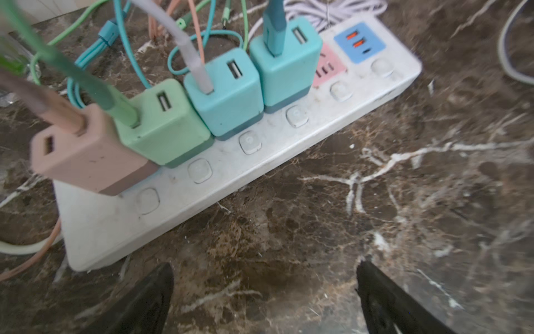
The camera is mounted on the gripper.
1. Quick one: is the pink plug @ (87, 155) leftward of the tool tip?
Yes
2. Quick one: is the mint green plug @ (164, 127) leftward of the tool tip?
Yes
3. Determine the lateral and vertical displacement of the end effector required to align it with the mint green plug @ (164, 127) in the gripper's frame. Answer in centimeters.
Left: 5.4 centimeters / up: 6.0 centimeters
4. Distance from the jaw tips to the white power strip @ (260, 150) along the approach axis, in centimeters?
6.8 centimeters
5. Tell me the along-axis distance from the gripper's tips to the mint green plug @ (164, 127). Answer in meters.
0.036 meters
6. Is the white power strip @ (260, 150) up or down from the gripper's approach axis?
Up
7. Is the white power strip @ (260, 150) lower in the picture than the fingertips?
No
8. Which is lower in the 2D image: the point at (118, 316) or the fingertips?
The point at (118, 316)
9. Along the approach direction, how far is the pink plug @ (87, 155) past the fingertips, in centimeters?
2.7 centimeters
